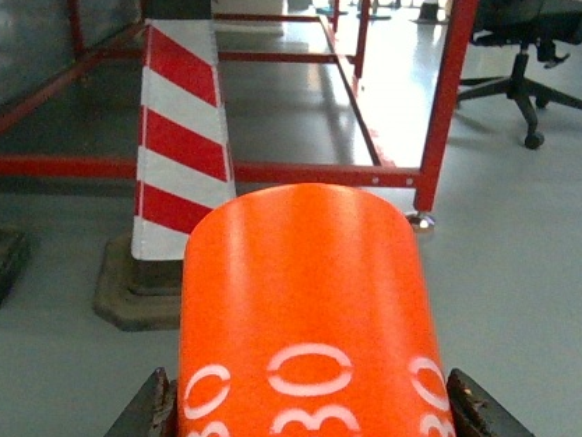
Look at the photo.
**Question:** How far away from the viewer does the orange cylindrical capacitor @ (313, 406) sit, in centimeters? Use a full sentence.
**Answer:** From the look of it, the orange cylindrical capacitor @ (313, 406) is 7.0 centimeters from the camera.

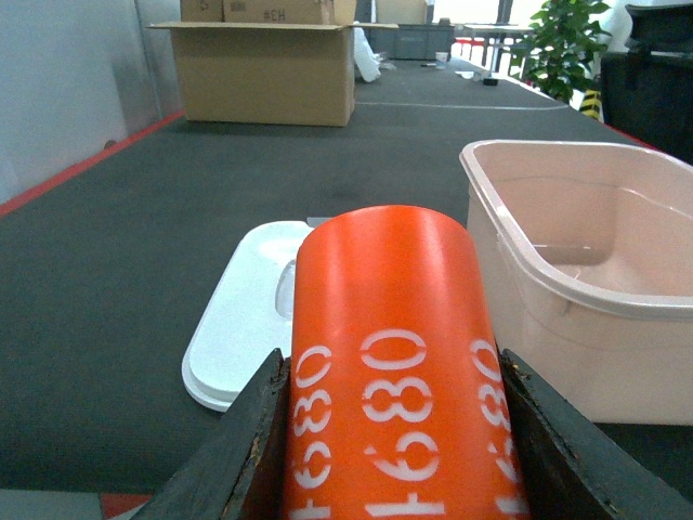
**Question:** How far away from the viewer does the point at (290, 491) sit, in centimeters? Use a full sentence.
**Answer:** From the look of it, the point at (290, 491) is 7.4 centimeters from the camera.

